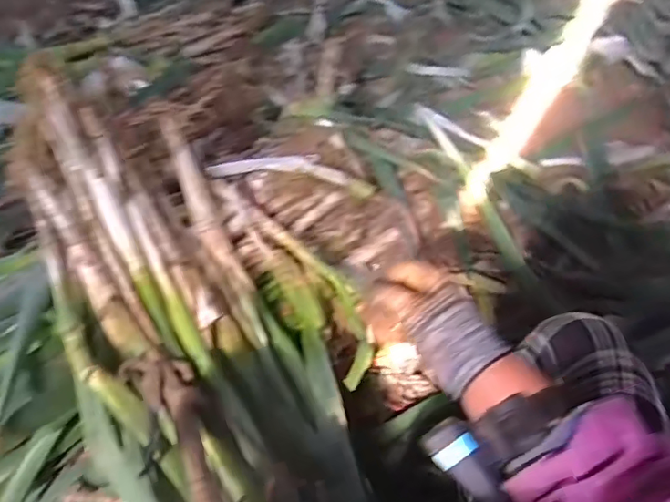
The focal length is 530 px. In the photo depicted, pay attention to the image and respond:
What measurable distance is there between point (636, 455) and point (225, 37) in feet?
3.994

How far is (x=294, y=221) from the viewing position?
84.6cm

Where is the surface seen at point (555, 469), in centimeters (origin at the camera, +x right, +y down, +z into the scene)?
(14.4, 14.6, 35.3)

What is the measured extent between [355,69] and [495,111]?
1.157 ft

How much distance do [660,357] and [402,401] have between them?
0.470 m

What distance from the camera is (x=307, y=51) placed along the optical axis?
1325mm

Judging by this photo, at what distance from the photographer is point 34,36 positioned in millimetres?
1361

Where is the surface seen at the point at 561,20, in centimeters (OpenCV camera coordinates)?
(55.0, -55.7, 146.9)

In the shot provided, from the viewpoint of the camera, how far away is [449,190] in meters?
0.934

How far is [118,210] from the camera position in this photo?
0.694 m

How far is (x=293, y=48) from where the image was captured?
1334 mm

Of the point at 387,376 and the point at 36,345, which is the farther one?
the point at 387,376

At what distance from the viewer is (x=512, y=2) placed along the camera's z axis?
1.584m

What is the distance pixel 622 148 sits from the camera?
1.239m

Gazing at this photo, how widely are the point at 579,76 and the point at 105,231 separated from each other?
115.7cm

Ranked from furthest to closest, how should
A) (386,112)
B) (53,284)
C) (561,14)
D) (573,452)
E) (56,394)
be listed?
(561,14) > (386,112) > (53,284) > (56,394) > (573,452)

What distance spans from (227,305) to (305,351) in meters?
0.123

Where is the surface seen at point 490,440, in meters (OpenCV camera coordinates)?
(0.114, 0.141, 0.393)

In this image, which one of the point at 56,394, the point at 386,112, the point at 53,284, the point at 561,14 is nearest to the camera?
the point at 56,394

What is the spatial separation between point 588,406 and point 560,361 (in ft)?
0.366

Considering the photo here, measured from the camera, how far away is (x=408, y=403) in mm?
849

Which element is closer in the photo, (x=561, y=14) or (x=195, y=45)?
(x=195, y=45)
